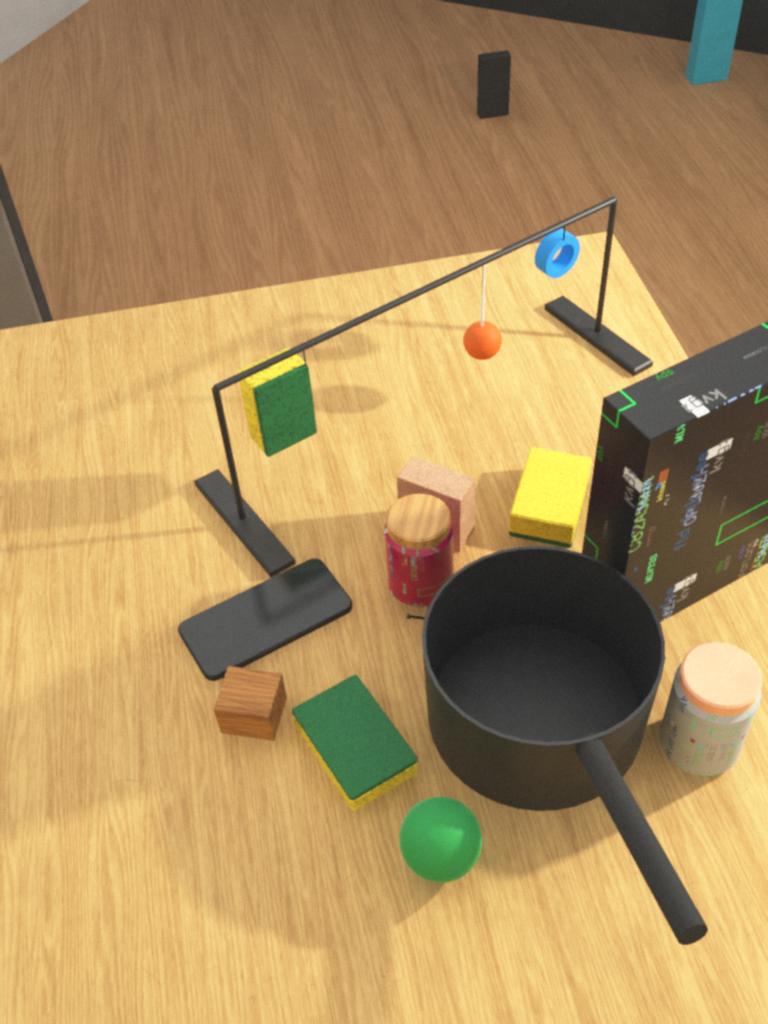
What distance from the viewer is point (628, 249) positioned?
9.885 feet

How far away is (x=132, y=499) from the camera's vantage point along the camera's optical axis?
1203mm

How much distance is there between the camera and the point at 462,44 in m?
3.847

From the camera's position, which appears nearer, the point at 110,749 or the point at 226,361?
the point at 110,749

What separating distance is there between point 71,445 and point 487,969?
0.736m

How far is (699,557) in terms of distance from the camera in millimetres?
1015

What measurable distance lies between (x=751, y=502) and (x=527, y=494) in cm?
23.0

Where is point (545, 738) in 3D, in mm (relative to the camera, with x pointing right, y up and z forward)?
(143, -201, 982)

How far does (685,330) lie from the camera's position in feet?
9.110

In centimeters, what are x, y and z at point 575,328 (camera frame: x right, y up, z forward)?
(23.3, 22.3, 134.9)

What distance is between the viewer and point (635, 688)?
3.302 feet

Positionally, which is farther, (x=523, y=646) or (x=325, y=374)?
(x=325, y=374)

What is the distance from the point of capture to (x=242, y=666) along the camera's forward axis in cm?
104.8

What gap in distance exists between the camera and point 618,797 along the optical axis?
81.1 cm

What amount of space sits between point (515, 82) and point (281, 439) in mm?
2913

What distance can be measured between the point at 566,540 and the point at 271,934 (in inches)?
18.78

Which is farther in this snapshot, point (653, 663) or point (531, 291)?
point (531, 291)
